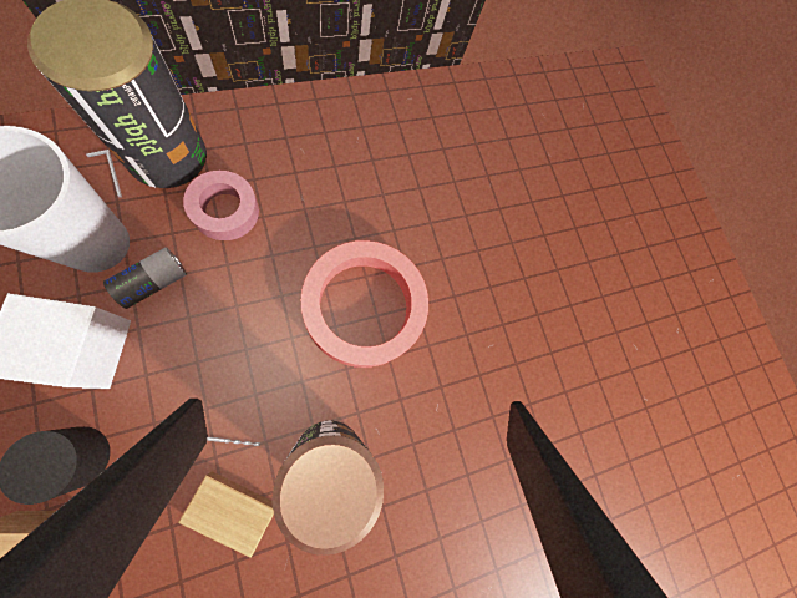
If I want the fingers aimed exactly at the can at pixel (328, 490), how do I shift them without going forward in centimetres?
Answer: 2.3 left / 8.5 down
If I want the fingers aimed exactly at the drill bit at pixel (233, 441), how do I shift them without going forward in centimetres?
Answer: 11.6 left / 14.0 down
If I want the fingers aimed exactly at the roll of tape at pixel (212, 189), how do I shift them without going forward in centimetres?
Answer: 14.9 left / 4.0 up
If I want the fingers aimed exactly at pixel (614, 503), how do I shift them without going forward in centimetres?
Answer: 19.9 right / 22.0 down
